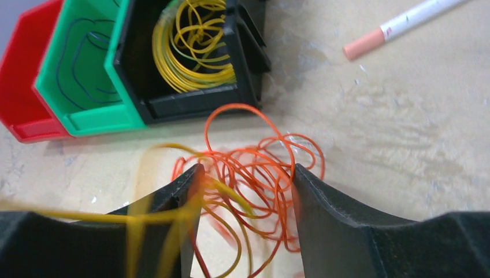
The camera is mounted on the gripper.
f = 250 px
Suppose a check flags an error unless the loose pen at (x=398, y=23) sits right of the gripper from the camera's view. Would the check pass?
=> yes
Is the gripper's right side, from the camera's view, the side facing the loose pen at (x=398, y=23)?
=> yes
